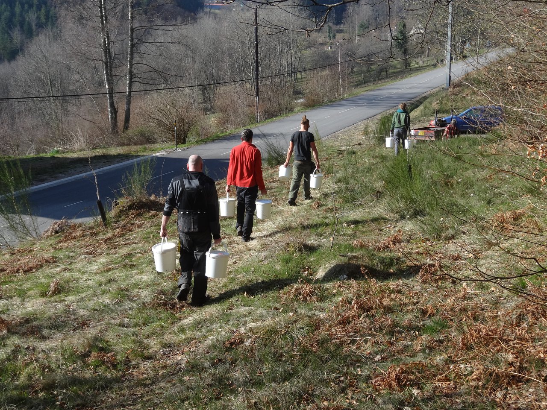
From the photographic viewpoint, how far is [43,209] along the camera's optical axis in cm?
1202

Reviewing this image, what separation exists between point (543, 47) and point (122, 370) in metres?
5.54

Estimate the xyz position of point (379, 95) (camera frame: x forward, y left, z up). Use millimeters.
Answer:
(36219, -8610, 8852)

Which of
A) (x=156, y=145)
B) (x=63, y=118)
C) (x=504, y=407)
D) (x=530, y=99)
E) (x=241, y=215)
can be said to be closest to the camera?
(x=504, y=407)

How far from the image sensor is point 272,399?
3.47 meters

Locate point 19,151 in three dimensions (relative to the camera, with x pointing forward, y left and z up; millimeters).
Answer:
(29297, 16633, 3517)

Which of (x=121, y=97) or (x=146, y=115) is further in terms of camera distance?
(x=121, y=97)

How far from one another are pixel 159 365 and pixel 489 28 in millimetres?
9111

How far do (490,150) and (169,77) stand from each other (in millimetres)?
40404

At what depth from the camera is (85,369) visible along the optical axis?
13.5 feet

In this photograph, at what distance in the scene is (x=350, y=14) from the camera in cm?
1071

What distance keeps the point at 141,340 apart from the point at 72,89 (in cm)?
5603

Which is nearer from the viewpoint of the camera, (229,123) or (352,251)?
(352,251)

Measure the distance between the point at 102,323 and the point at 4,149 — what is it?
26.0 m

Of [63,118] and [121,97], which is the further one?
[63,118]

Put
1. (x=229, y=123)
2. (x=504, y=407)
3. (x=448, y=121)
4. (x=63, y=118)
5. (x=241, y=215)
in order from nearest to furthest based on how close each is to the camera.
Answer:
1. (x=504, y=407)
2. (x=241, y=215)
3. (x=448, y=121)
4. (x=229, y=123)
5. (x=63, y=118)

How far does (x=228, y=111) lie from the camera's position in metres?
30.8

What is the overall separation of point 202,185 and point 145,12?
26.0 meters

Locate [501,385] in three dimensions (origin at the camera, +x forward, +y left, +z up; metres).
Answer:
(3.35, -1.71, -1.35)

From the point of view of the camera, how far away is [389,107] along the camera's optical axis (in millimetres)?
29062

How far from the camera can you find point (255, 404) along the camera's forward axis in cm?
345

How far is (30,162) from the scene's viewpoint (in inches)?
706

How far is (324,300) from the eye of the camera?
519 centimetres
